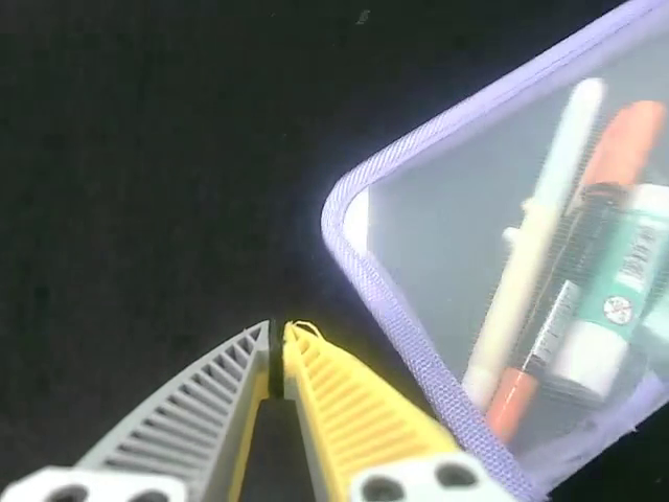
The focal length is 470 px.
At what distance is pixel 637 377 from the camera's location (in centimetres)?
17.3

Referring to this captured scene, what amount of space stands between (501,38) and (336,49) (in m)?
0.08

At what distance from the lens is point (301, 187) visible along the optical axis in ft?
0.65

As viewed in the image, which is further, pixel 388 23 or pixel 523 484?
pixel 388 23

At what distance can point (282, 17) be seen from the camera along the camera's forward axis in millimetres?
232

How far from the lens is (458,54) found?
220 mm

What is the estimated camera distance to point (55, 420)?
0.559 feet

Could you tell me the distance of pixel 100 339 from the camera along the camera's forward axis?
17.9cm

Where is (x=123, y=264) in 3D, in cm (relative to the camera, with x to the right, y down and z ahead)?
(-7.9, 0.8, 18.9)

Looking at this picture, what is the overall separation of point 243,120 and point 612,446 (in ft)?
0.63

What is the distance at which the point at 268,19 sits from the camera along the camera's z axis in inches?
9.12

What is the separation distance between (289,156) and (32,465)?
150mm

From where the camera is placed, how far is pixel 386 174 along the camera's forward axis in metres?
0.18

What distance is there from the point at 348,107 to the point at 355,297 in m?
0.09

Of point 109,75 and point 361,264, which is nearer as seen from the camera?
point 361,264

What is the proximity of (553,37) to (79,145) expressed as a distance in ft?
0.73

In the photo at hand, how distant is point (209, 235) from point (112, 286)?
0.04m

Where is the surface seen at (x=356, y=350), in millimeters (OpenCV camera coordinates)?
(13, 40, 178)

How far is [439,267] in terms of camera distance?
18.9 centimetres

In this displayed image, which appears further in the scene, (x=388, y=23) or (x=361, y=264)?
(x=388, y=23)

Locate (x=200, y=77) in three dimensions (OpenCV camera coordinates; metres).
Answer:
(-0.057, -0.077, 0.222)
